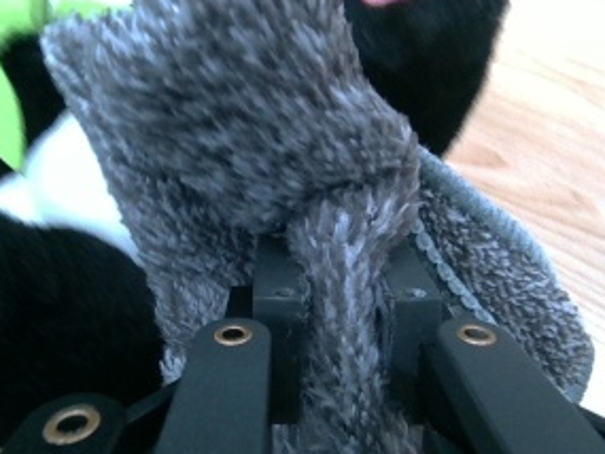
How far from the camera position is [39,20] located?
0.128m

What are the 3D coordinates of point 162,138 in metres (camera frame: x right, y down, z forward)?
(-0.025, -0.016, 0.082)

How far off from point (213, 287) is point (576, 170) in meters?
0.169

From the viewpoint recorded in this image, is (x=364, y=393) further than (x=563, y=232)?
No

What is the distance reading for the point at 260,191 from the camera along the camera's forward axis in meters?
0.087

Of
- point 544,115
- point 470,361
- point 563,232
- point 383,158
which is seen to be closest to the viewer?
point 470,361

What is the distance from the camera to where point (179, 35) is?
74mm

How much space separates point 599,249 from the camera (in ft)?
0.576

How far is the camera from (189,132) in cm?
8.1

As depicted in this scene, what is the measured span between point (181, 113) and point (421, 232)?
0.185ft

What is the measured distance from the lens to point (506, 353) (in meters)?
0.067

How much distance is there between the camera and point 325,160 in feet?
0.274

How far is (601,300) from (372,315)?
0.420ft

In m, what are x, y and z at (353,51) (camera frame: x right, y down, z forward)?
(0.009, -0.032, 0.084)

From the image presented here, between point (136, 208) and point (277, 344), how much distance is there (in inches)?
1.47

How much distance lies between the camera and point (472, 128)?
0.216 meters

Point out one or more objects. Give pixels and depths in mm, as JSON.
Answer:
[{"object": "grey cloth", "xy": [266, 117], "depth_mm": 80}]

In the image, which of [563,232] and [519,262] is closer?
[519,262]
